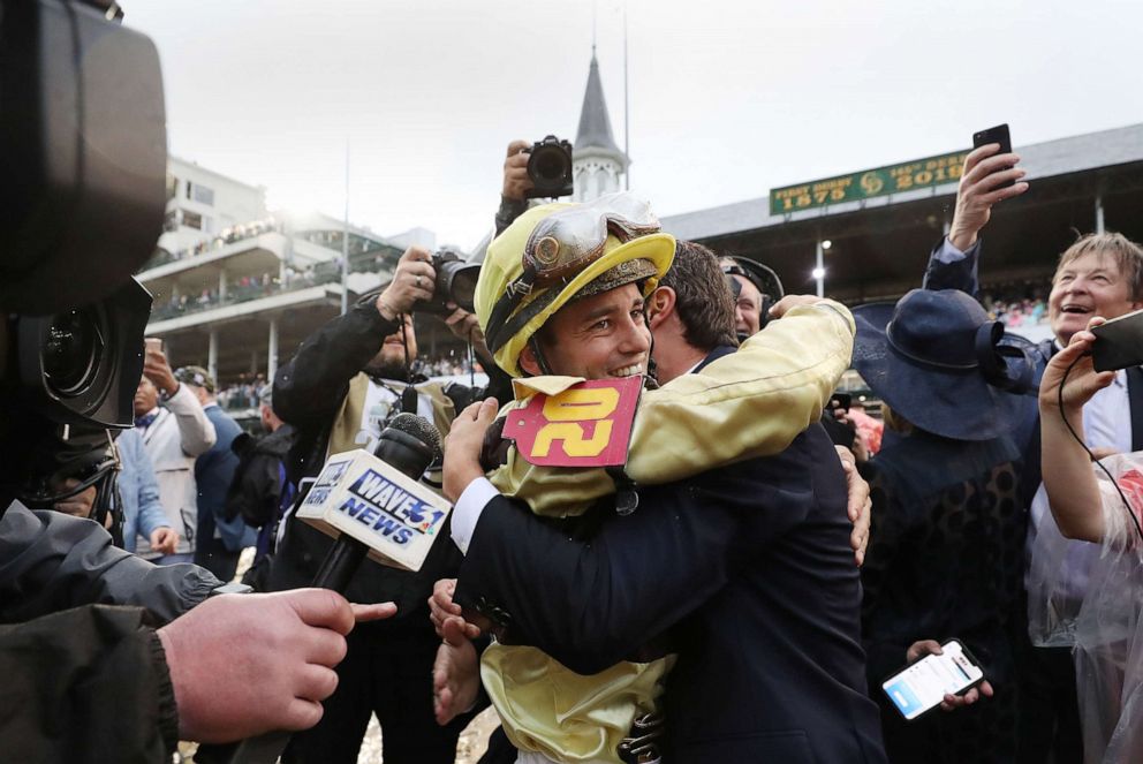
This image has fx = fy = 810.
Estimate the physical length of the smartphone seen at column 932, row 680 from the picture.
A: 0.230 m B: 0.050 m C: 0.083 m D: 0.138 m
D
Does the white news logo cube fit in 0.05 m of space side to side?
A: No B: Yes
A
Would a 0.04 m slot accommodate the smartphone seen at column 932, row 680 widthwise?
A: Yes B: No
B
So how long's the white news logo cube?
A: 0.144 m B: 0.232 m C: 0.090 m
A
